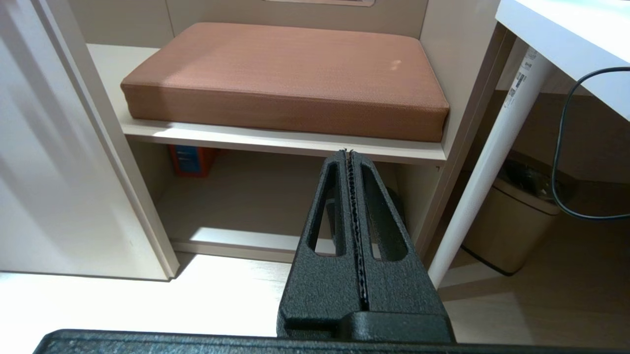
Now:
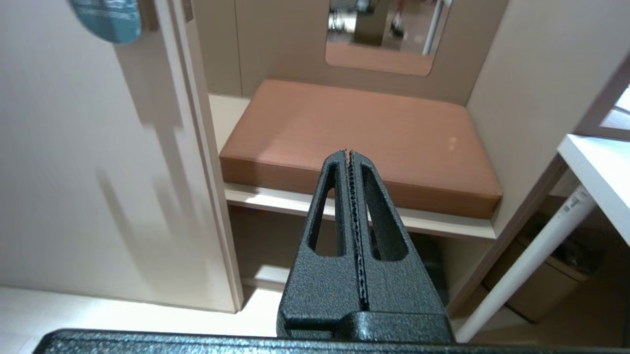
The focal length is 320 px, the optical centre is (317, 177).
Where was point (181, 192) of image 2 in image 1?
[52, 110]
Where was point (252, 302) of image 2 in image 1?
[191, 268]
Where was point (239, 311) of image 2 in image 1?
[173, 279]
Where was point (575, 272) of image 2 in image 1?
[546, 204]
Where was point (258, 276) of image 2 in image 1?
[194, 238]
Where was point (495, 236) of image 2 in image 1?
[445, 157]
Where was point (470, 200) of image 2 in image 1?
[413, 117]
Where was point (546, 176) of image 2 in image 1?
[489, 61]
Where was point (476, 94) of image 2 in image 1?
[427, 20]
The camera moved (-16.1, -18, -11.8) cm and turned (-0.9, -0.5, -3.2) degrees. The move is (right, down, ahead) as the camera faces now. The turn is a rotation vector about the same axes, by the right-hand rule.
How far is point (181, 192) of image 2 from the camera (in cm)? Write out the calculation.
Match in image 1: (52, 110)
Lens distortion: small
Without the rotation = (52, 110) rotated by (0.9, 0.5, 3.2) degrees = (60, 91)
Disparity in x = 60 − 181 = -121 px
Pixels from centre = 60 − 317 = -257 px
Depth = (focal length × move right − pixels from centre × move ahead) ÷ disparity = (320 × (-16.1) − (-257) × (-11.8)) ÷ (-121) = (-5152 − 3032.6) ÷ (-121) = -8184.6 ÷ (-121) = 67.6 cm
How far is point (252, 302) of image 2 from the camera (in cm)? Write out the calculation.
Match in image 1: (191, 268)
Lens distortion: small
Without the rotation = (191, 268) rotated by (0.9, 0.5, 3.2) degrees = (190, 255)
Disparity in x = 190 − 252 = -62 px
Pixels from centre = 190 − 317 = -127 px
Depth = (focal length × move right − pixels from centre × move ahead) ÷ disparity = (320 × (-16.1) − (-127) × (-11.8)) ÷ (-62) = (-5152 − 1498.6) ÷ (-62) = -6650.6 ÷ (-62) = 107.3 cm
